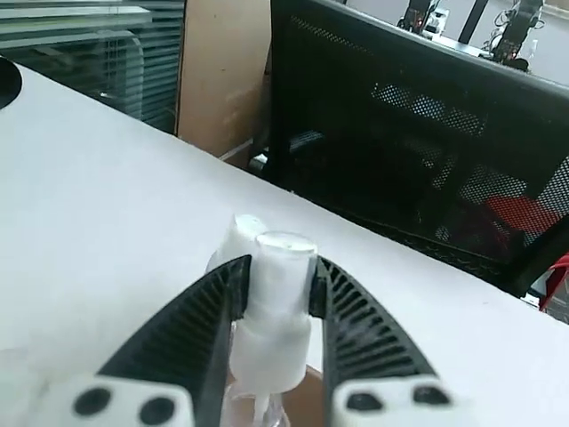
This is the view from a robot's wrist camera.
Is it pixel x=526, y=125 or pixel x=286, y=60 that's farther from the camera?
pixel x=286, y=60
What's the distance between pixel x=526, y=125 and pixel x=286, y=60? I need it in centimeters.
roughly 29.0cm
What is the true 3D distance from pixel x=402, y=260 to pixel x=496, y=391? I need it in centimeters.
roughly 15.0cm
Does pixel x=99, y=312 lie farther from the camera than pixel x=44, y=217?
no
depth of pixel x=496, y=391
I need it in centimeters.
roughly 31.5cm
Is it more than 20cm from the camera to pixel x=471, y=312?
yes
